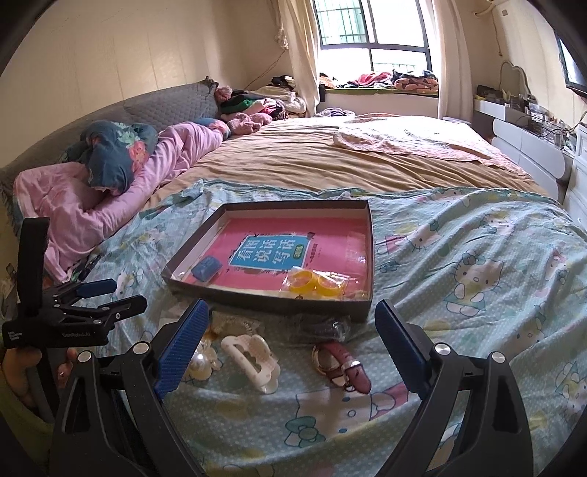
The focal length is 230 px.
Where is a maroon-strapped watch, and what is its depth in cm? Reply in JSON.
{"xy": [343, 365], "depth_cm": 15.0}
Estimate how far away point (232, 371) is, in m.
0.21
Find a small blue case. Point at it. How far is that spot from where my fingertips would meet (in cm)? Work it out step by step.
Where the fingertips would meet: at (293, 303), depth: about 12.9 cm
Small blue case: at (207, 267), depth: about 32.1 cm
Forward = object depth - fingertip depth = 32.1 - 12.9 = 19.2 cm
Right of the fingertips: about -12.7 cm
Down from the fingertips: about 0.2 cm
Distance = sqrt(forward^2 + right^2 + down^2) = sqrt(19.2^2 + (-12.7)^2 + 0.2^2) = 23.0 cm
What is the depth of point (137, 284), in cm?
34.4
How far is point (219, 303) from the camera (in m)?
0.28
